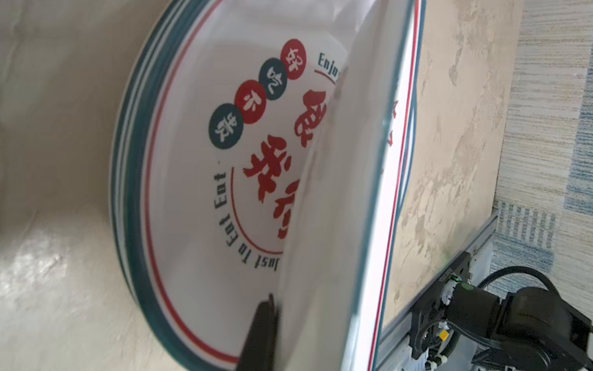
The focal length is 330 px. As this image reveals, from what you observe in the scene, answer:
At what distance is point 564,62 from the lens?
587 mm

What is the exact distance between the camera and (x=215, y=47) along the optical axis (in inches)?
4.82

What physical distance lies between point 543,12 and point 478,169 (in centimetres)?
33.0

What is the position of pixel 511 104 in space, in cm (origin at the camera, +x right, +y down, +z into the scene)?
(43.5, -15.5, 65.9)

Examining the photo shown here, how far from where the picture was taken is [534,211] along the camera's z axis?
26.59 inches

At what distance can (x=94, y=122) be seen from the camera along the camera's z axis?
11.7cm

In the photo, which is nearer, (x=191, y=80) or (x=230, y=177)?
(x=191, y=80)

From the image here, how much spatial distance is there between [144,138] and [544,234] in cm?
78.7

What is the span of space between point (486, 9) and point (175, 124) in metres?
0.46

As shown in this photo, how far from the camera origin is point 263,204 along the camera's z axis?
171 millimetres

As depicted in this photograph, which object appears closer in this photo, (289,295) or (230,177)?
(289,295)

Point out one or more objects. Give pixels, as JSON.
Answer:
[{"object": "held plate", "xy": [346, 207]}]

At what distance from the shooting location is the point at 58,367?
13.4 cm

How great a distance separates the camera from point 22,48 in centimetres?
9.7

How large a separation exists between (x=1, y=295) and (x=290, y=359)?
0.349 ft

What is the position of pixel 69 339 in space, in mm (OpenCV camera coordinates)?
(-87, 54, 134)

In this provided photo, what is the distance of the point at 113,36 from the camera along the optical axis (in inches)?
4.47

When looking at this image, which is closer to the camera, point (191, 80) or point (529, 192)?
point (191, 80)
